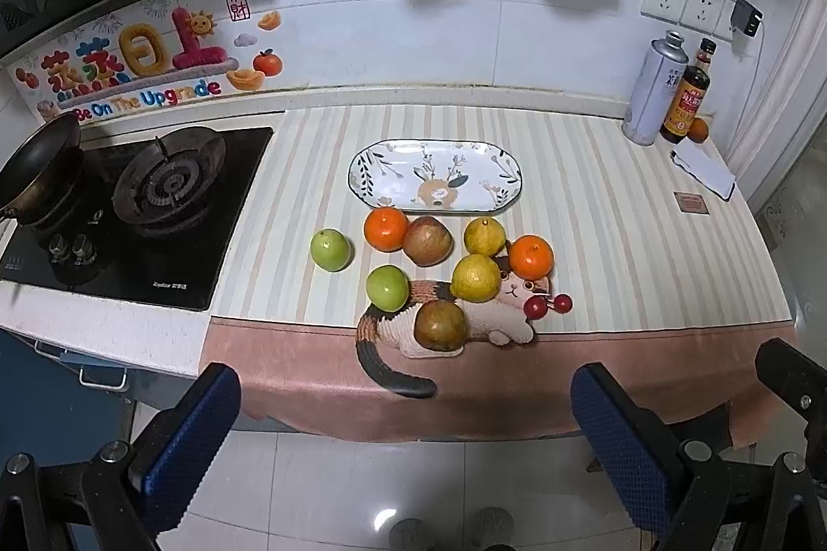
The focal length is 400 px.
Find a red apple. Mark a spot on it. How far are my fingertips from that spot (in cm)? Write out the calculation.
Where the fingertips would meet: pixel (403, 353), depth ≈ 13.1 cm
Red apple: pixel (428, 240), depth ≈ 52.1 cm
Ahead = object depth - fingertip depth = 52.1 - 13.1 = 39.0 cm
Right of the fingertips ≈ 3.2 cm
Down from the fingertips ≈ -4.5 cm
Straight-line distance = √(ahead² + right² + down²) = √(39.0² + 3.2² + (-4.5)²) = 39.4 cm
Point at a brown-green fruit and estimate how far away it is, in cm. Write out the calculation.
Location: (439, 325)
Opposite edges: (415, 325), (467, 325)
Size in the image = 467 - 415 = 52 px
Real size ≈ 6.1 cm
Depth = focal length · real size / size in the image = 400 · 6.1 / 52 = 46.9 cm
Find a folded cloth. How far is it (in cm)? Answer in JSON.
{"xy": [704, 171], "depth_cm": 64.3}
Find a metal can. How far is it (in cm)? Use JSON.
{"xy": [657, 91], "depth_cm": 59.4}
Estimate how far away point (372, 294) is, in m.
0.50
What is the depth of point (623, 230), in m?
0.58
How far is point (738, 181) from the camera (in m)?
0.67
